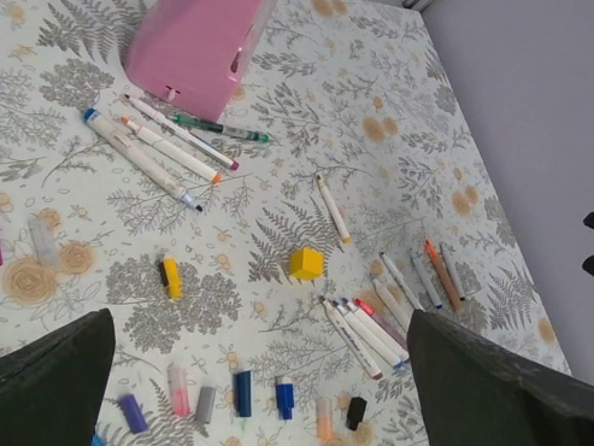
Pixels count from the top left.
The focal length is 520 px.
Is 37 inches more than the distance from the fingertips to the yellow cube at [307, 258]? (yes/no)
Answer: yes
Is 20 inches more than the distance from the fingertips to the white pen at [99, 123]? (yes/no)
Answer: yes
